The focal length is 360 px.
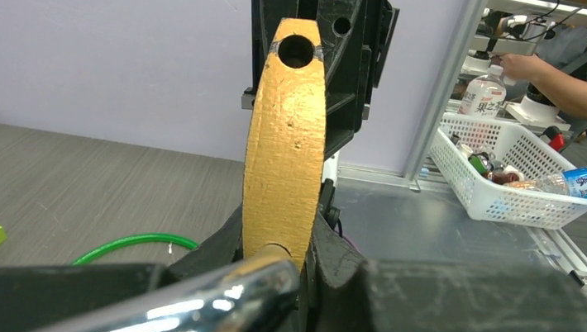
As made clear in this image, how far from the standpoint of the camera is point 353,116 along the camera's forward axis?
0.201m

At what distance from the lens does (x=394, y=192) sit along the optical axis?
2.542 ft

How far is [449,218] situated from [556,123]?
722 millimetres

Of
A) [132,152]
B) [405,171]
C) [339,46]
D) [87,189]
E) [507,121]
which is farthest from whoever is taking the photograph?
[507,121]

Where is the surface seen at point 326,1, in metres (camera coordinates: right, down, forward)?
(0.015, -0.076, 0.163)

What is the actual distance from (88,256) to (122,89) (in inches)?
15.46

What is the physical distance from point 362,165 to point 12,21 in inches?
30.99

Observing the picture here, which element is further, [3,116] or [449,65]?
[3,116]

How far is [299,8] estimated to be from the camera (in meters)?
0.169

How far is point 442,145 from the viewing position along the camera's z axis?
817mm

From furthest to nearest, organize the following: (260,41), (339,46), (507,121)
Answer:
1. (507,121)
2. (260,41)
3. (339,46)

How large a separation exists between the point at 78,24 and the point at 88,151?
0.255 metres

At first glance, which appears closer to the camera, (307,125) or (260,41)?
(307,125)

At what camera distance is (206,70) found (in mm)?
722

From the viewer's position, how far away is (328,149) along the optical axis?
19.5 cm

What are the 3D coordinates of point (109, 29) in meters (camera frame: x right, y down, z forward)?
(-0.364, -0.270, 0.688)

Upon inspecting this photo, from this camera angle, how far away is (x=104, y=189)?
63.8 centimetres

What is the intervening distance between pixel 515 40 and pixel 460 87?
9.12 inches

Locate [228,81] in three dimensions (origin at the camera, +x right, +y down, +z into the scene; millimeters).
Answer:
(-134, -175, 731)

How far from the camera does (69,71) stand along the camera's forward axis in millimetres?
734

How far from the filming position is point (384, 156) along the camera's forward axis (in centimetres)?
81.6

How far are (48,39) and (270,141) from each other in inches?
32.94

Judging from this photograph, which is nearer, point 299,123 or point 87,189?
point 299,123
